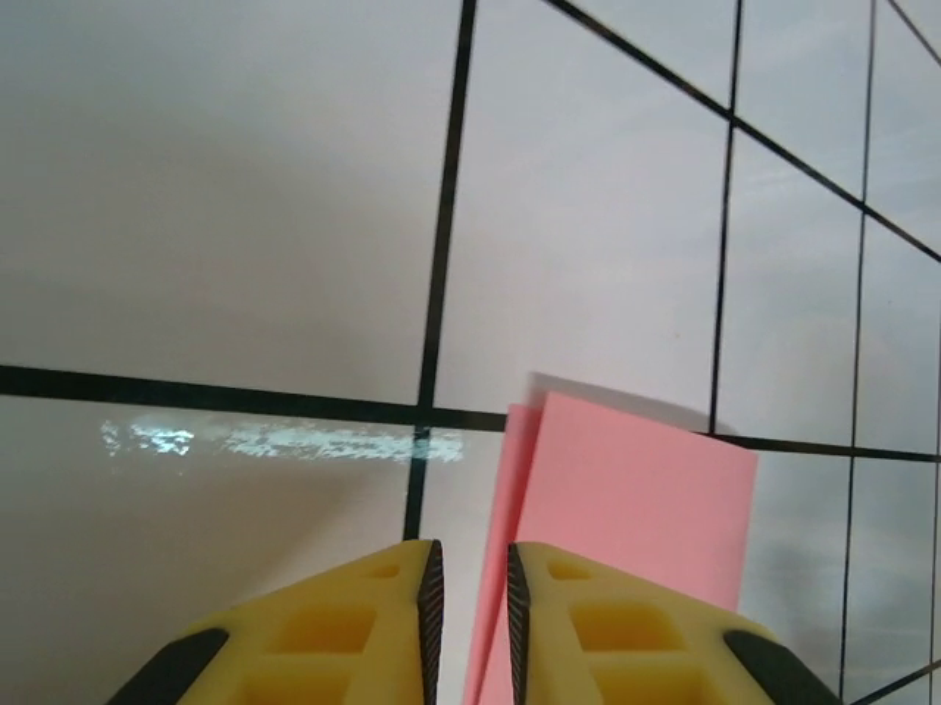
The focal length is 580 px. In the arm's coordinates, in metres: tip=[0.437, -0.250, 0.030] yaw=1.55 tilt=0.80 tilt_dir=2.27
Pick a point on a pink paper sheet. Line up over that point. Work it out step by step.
Pink paper sheet: at (649, 498)
Where the gripper would land: (403, 536)
Offset right in the image ≈ 0.074 m
Offset up in the image ≈ -0.002 m
Image right, in the arm's axes = (cos(yaw), sin(yaw)) = (cos(1.55), sin(1.55)) = (0.021, 1.000)
Image up, in the arm's axes = (-sin(yaw), cos(yaw)) = (-1.000, 0.021)
Move = offset right * image right + offset up * image up = 0.074 * (0.021, 1.000) + (-0.002) * (-1.000, 0.021) = (0.004, 0.074) m
Goal = tip + move = (0.437, -0.250) + (0.004, 0.074) = (0.441, -0.176) m
Length of the move = sqrt(0.004^2 + 0.074^2) = 0.074 m
Already lined up (within 0.02 m)? 0.074 >= 0.02, so no
